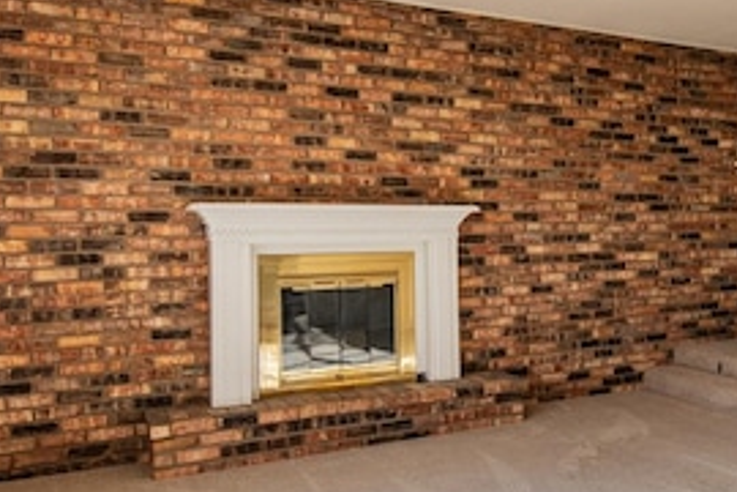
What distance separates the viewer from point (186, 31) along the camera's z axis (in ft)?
15.7

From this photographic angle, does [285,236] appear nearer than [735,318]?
Yes

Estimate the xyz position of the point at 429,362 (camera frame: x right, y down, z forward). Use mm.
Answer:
(418, 740, 5223)

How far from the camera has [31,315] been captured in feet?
15.0

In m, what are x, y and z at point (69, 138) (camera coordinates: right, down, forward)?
(-1.49, -0.56, 4.63)

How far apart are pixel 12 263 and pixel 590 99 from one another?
3.73m

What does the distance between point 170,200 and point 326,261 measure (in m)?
0.92

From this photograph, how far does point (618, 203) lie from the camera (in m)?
5.82

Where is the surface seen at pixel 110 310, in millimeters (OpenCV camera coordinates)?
(-1310, 338, 4685)

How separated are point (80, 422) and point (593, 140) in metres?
3.69

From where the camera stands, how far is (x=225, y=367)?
477cm

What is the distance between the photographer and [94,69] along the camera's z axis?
4655 mm

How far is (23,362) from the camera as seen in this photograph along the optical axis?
4.58 m

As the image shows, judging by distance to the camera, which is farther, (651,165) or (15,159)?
(651,165)

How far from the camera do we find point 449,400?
16.4ft

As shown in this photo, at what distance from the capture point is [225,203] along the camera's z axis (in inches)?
187

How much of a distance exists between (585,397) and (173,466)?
2801mm

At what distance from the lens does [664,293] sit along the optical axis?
5968 mm

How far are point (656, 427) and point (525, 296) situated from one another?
129 cm

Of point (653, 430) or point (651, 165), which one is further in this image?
point (651, 165)

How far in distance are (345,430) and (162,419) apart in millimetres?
963
